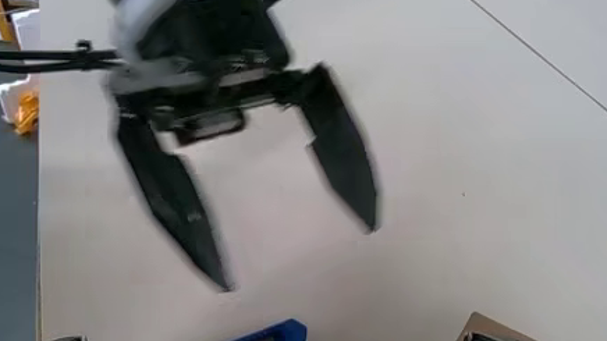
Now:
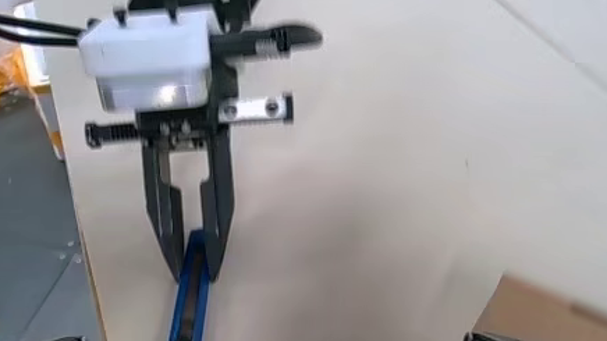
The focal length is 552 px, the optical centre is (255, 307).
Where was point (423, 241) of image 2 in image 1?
[406, 276]
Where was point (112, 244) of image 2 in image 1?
[71, 259]
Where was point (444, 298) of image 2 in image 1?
[421, 339]
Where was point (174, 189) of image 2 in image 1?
moved
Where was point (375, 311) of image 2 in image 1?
out of view
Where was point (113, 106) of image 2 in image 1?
moved
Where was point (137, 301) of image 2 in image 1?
[86, 320]
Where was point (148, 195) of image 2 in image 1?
moved
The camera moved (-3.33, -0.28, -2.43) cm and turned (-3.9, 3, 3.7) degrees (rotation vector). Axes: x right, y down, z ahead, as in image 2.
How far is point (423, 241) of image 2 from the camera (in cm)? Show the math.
In image 1: (406, 276)
Lens distortion: small
With the camera's turn undone = (406, 276) rotated by (3.9, -3, -3.7) degrees = (373, 230)
Shift in x = 373 − 423 = -50 px
Pixels from centre = 373 − 255 = 118 px
Depth = (focal length × move right − pixels from centre × move ahead) ÷ shift = (552 × (-3.33) − 118 × (-2.43)) ÷ (-50) = (-1838.16 − (-286.74)) ÷ (-50) = -1551.42 ÷ (-50) = 31.0 cm
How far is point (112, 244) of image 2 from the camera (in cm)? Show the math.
In image 1: (71, 259)
Lens distortion: small
With the camera's turn undone = (71, 259) rotated by (3.9, -3, -3.7) degrees = (33, 233)
Shift in x = 33 − 112 = -79 px
Pixels from centre = 33 − 255 = -222 px
Depth = (focal length × move right − pixels from centre × move ahead) ÷ shift = (552 × (-3.33) − (-222) × (-2.43)) ÷ (-79) = (-1838.16 − 539.46) ÷ (-79) = -2377.62 ÷ (-79) = 30.1 cm
